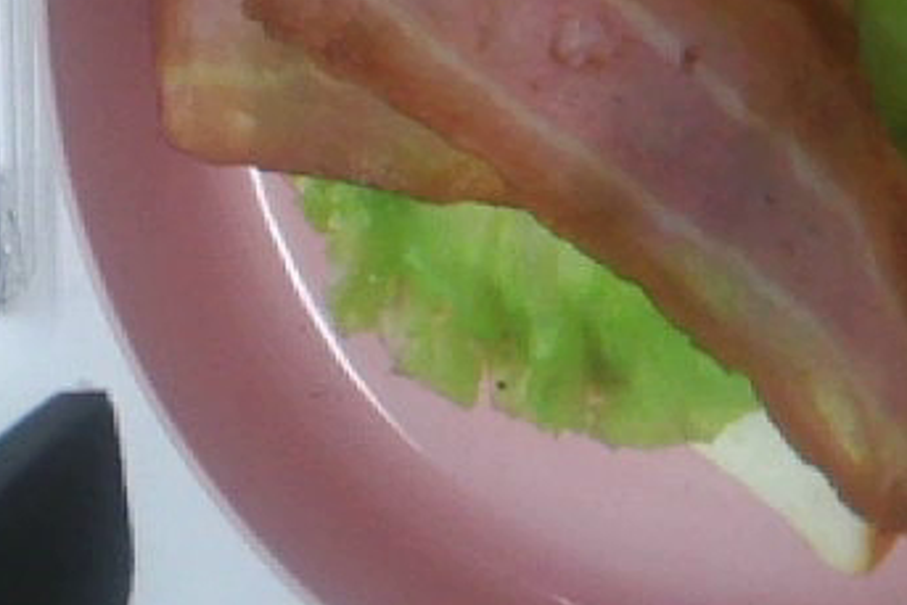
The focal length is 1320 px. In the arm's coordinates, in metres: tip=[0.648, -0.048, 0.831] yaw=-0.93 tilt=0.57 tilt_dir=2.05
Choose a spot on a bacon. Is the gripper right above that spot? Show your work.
Bacon: at (665, 109)
Going straight down, the gripper lands at: (713, 292)
Error right in the picture ≈ -0.012 m
Error up in the picture ≈ 0.019 m
Picture right, in the arm's axes = (cos(yaw), sin(yaw)) = (cos(-0.93), sin(-0.93)) = (0.598, -0.802)
Picture up, in the arm's axes = (-sin(yaw), cos(yaw)) = (0.802, 0.598)
Move = error right × picture right + error up × picture up = -0.012 × (0.598, -0.802) + 0.019 × (0.802, 0.598) = (0.008, 0.021) m
Target = tip + move = (0.648, -0.048) + (0.008, 0.021) = (0.656, -0.027) m
Length of the move = √(0.008² + 0.021²) = 0.022 m
Lined up (within 0.02 m)? 0.022 ≥ 0.02, so no
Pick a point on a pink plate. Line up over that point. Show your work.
Pink plate: at (596, 598)
Going straight down, the gripper lands at: (713, 292)
Error right in the picture ≈ -0.027 m
Error up in the picture ≈ -0.068 m
Picture right, in the arm's axes = (cos(yaw), sin(yaw)) = (cos(-0.93), sin(-0.93)) = (0.598, -0.802)
Picture up, in the arm's axes = (-sin(yaw), cos(yaw)) = (0.802, 0.598)
Move = error right × picture right + error up × picture up = -0.027 × (0.598, -0.802) + (-0.068) × (0.802, 0.598) = (-0.071, -0.019) m
Target = tip + move = (0.648, -0.048) + (-0.071, -0.019) = (0.577, -0.067) m
Length of the move = √((-0.071)² + (-0.019)²) = 0.073 m
Lined up to begin with (within 0.02 m)? 0.073 ≥ 0.02, so no
